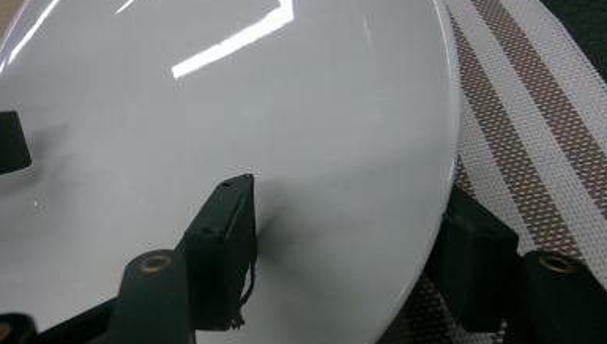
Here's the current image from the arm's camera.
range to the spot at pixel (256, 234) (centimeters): 9.4
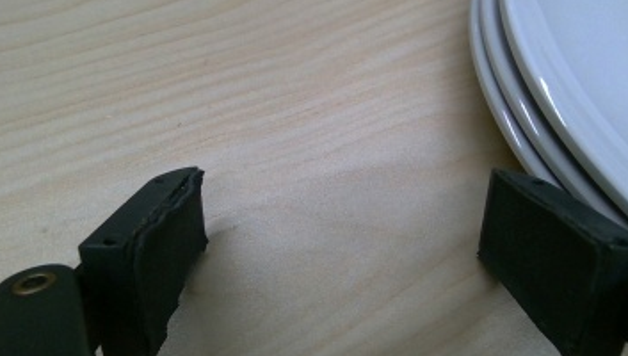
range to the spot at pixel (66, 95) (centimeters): 13.0
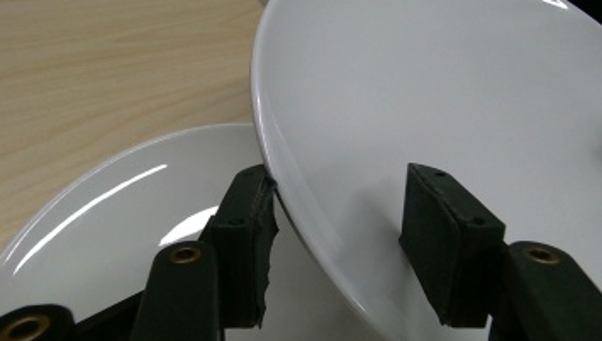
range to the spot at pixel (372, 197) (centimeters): 10.1
